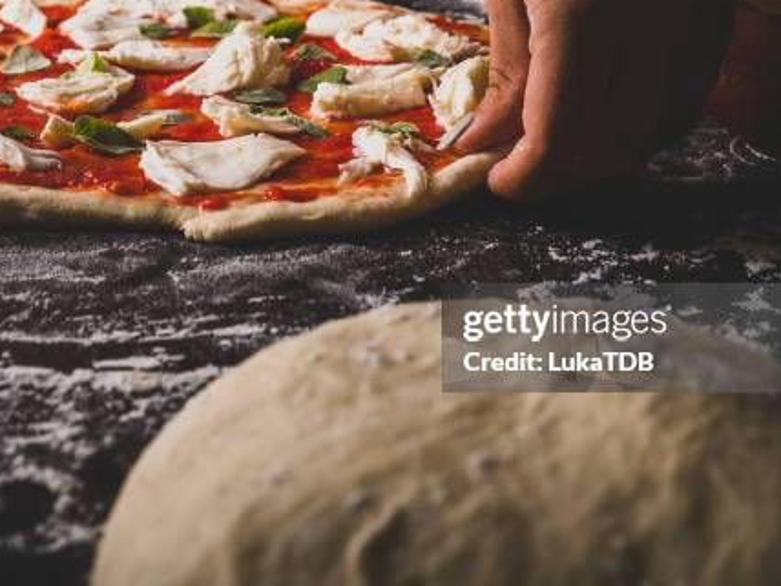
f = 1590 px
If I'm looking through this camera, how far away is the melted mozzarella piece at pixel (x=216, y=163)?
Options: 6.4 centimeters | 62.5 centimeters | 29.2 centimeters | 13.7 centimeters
62.5 centimeters

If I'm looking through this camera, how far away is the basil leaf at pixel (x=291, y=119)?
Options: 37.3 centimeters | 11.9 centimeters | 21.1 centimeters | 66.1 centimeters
66.1 centimeters

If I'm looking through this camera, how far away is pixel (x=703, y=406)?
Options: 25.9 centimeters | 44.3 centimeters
44.3 centimeters

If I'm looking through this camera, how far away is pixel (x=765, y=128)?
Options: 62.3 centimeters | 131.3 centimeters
62.3 centimeters

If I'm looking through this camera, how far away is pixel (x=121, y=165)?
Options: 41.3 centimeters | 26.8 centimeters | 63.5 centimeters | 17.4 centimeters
63.5 centimeters

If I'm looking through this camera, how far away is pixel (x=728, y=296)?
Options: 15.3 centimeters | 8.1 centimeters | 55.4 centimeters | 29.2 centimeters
55.4 centimeters

